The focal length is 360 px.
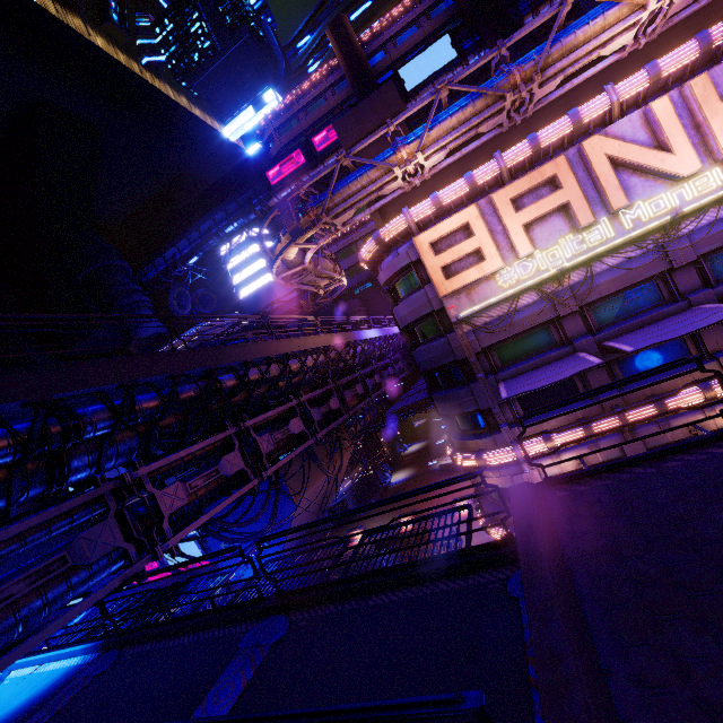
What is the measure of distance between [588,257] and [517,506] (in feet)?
50.6

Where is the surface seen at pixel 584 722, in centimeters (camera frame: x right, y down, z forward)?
(156, 253, 253)

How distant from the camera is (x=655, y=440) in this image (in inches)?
691

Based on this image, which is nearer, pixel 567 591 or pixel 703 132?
pixel 567 591

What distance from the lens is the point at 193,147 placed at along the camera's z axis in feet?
233

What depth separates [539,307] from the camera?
18.5m

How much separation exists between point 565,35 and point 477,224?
23.3 ft

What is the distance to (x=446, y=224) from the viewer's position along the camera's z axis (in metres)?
17.8

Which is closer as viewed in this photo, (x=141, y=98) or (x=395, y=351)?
(x=395, y=351)

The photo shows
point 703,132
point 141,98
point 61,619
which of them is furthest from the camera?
point 141,98

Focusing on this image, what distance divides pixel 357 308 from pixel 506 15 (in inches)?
1366

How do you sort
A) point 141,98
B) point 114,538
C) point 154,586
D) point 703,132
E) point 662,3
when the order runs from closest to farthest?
point 114,538 < point 662,3 < point 703,132 < point 154,586 < point 141,98

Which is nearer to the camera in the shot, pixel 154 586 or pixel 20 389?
pixel 20 389

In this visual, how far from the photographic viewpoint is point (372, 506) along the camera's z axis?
6438 mm

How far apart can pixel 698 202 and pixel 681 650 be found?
61.1 feet

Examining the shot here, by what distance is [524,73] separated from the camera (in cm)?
1415

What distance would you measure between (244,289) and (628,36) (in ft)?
172

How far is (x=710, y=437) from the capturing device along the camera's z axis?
5.18m

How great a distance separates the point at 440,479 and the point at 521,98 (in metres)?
39.6

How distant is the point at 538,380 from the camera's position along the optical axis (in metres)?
15.8

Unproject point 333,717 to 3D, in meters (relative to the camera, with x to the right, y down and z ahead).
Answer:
(-0.21, 2.64, 2.68)

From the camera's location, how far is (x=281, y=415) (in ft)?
59.4

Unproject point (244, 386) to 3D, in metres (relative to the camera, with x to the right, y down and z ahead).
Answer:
(-4.50, 0.98, 13.90)
